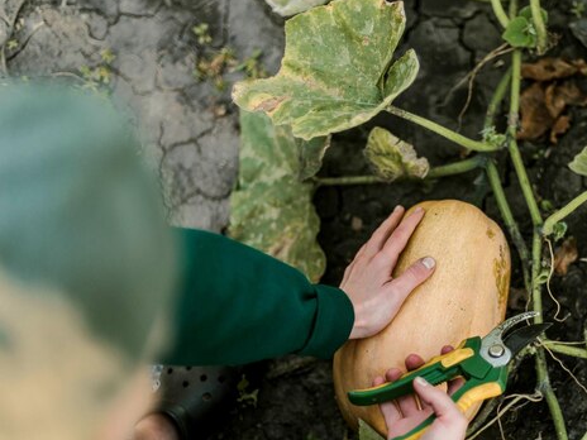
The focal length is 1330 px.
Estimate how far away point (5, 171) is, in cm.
85.6
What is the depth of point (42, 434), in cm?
90.4
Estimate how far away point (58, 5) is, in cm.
166.7
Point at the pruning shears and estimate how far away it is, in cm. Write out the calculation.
Location: (464, 366)
Endpoints: (353, 403), (548, 325)
Apparent span = sqrt((548 - 353)^2 + (403 - 325)^2) = 210 px
Actual span ≈ 20.2 cm
Depth = focal length * actual span / apparent span = 1330 * 20.2 / 210 = 127.9 cm
